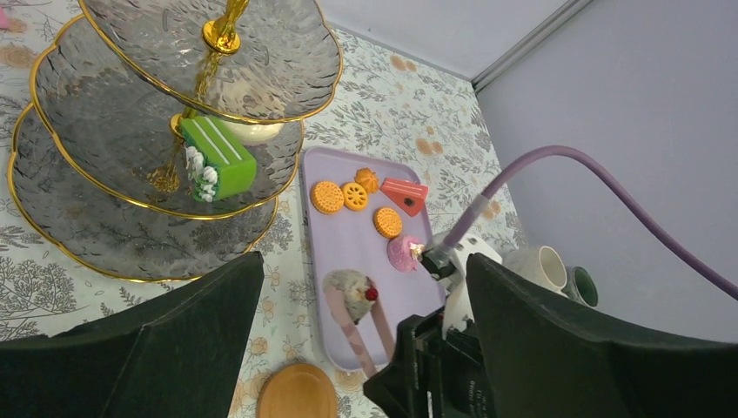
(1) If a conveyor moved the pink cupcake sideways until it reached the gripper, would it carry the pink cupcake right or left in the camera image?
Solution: left
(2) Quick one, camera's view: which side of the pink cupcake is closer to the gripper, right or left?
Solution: left
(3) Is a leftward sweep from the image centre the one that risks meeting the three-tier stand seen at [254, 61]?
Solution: yes
